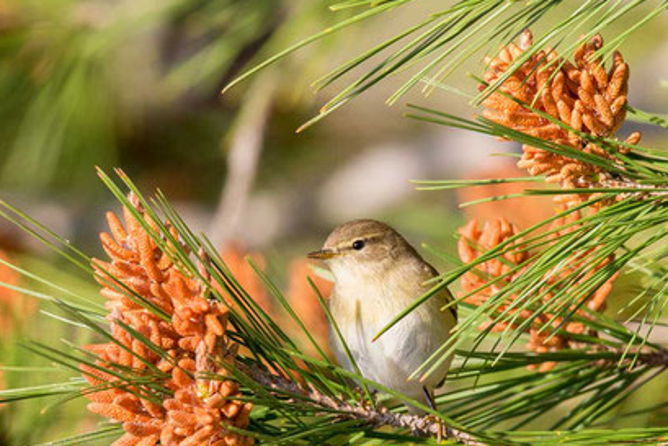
How broad is the small bird? (in millimetres)
=> 46
How far off is the small bird from whoever took this picture? (in millimetres)
=> 602
